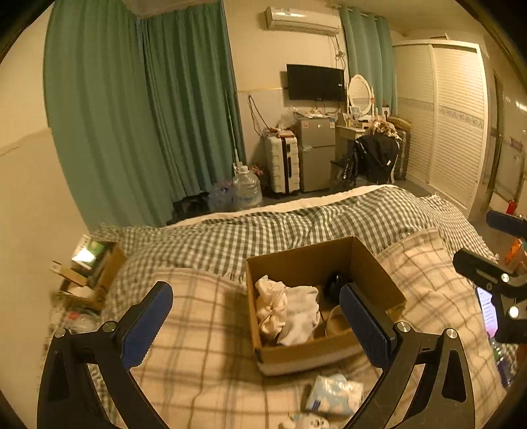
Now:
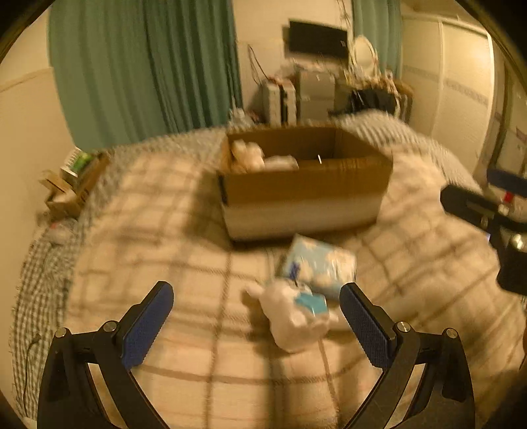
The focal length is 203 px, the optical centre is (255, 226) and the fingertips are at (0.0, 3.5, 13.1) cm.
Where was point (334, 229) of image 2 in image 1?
[349, 356]
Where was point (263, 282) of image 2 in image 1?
[294, 418]
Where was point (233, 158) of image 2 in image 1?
[258, 294]
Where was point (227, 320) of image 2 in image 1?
out of view
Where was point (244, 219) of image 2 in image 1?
[276, 368]
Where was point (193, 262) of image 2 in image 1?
[239, 409]
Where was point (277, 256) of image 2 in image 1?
[301, 386]
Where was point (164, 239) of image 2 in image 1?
[206, 380]
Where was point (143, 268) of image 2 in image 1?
[196, 415]
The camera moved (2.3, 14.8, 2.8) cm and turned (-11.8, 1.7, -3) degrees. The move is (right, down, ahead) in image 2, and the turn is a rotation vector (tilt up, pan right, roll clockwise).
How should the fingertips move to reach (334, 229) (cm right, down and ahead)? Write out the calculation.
Same point in image 1: (349, 356)
Lens distortion: too large to triangulate
Depth ~ 24.8 cm
Right of the camera ~ 10.1 cm
Down from the camera ~ 0.4 cm
From the fingertips = (right, down, depth) - fingertips = (10.1, 0.4, 24.8) - (0.0, 3.5, 13.1) = (10.1, -3.1, 11.7) cm
Is that point where the fingertips would close? no
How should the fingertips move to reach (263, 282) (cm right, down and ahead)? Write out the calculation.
Same point in image 1: (294, 418)
Lens distortion: too large to triangulate
Depth ~ 19.0 cm
Right of the camera ~ 0.8 cm
Down from the camera ~ 5.5 cm
From the fingertips = (right, down, depth) - fingertips = (0.8, 5.5, 19.0) - (0.0, 3.5, 13.1) = (0.8, 2.0, 5.9) cm
Is that point where the fingertips would close? no
